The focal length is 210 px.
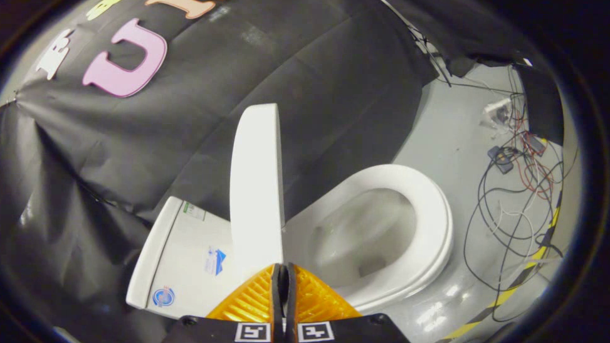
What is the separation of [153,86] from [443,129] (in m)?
1.16

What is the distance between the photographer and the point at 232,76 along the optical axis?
542mm

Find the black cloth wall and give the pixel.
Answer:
(69,205)

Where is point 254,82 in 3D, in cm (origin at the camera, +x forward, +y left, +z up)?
(57.3, 15.1, 32.2)

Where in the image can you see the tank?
(182, 260)

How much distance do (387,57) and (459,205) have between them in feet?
2.31

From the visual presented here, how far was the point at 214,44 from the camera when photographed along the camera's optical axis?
472 mm

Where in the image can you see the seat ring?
(436, 223)

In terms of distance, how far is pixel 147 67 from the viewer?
0.41m

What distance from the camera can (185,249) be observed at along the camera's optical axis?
1.170ft

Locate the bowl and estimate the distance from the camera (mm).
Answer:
(363, 236), 495 mm

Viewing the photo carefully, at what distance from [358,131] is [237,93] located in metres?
0.47

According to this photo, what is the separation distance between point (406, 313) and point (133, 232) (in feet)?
2.85

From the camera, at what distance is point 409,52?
719 millimetres

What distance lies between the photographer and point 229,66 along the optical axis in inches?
20.64

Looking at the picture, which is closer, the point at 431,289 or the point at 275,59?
the point at 431,289

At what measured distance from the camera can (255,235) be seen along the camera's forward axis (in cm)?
13.5

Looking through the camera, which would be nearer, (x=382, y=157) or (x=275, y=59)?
(x=275, y=59)

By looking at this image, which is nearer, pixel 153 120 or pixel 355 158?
pixel 153 120

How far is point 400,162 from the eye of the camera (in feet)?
2.92

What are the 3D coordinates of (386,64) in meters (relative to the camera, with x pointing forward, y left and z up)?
(0.693, -0.344, 0.509)
